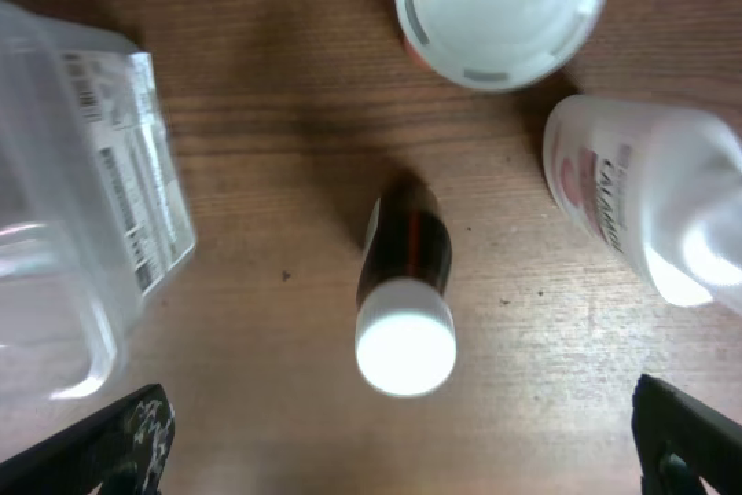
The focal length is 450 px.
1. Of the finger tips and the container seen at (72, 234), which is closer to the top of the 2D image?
the container seen at (72, 234)
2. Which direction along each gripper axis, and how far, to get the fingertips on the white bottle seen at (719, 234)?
right by 8.1cm, up by 2.9cm, forward by 2.7cm
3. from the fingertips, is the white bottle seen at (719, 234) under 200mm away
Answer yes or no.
yes
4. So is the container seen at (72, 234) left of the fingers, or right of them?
left
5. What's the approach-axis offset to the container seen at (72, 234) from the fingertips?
5.1cm
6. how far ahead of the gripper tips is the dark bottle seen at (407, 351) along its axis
3.0cm
